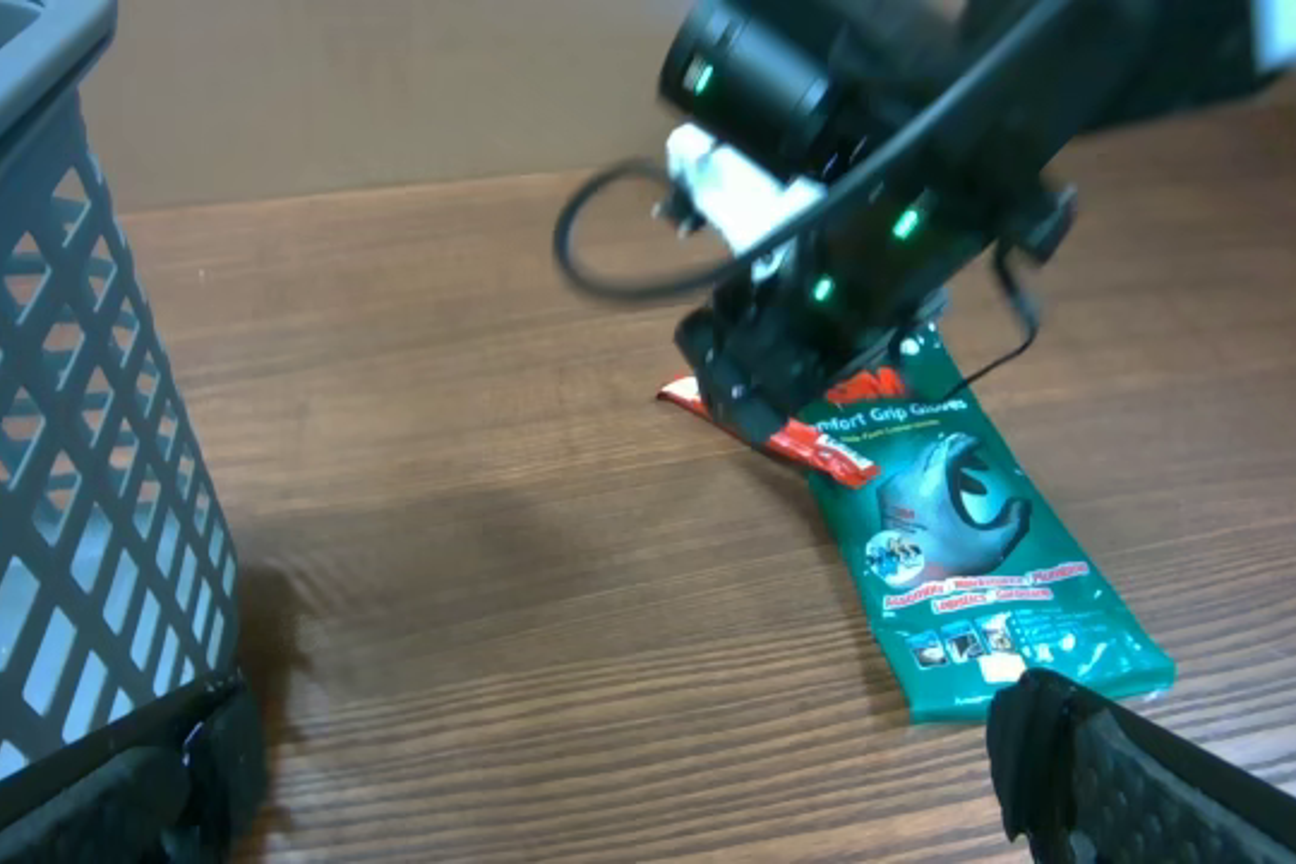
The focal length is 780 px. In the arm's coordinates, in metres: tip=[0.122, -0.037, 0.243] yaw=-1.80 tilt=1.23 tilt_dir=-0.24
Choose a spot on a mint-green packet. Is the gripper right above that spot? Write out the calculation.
Mint-green packet: at (990, 601)
Spot straight below the gripper: below the picture
Offset right in the picture ≈ 0.181 m
Offset up in the picture ≈ 0.171 m
Picture right, in the arm's axes = (cos(yaw), sin(yaw)) = (cos(-1.80), sin(-1.80)) = (-0.227, -0.974)
Picture up, in the arm's axes = (-sin(yaw), cos(yaw)) = (0.974, -0.227)
Move = offset right × picture right + offset up × picture up = 0.181 × (-0.227, -0.974) + 0.171 × (0.974, -0.227) = (0.125, -0.215) m
New position = tip + move = (0.122, -0.037) + (0.125, -0.215) = (0.247, -0.252) m
Distance to move = √(0.125² + (-0.215)²) = 0.249 m
Lined up (within 0.02 m)? 0.249 ≥ 0.02, so no
